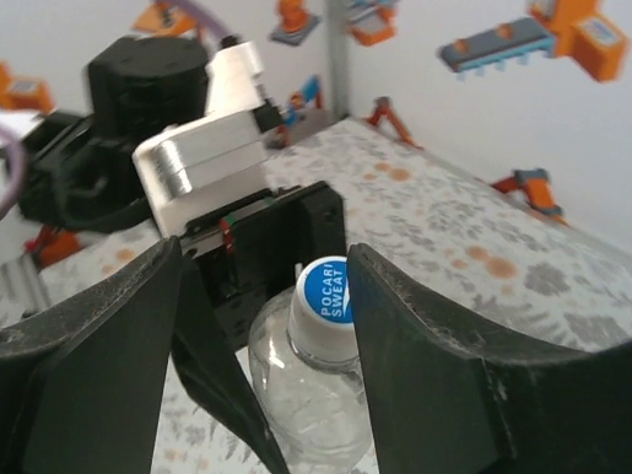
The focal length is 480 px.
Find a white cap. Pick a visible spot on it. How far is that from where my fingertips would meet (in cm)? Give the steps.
Where the fingertips would meet: at (263, 250), depth ≈ 14.9 cm
White cap: at (319, 318), depth ≈ 15.8 cm
Forward = object depth − fingertip depth = 15.8 − 14.9 = 0.9 cm
Right of the fingertips ≈ 1.8 cm
Down from the fingertips ≈ 2.3 cm
Distance = √(forward² + right² + down²) = √(0.9² + 1.8² + 2.3²) = 3.1 cm
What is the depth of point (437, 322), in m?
0.084
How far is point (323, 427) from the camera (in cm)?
19.4
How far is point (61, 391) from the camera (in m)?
0.065
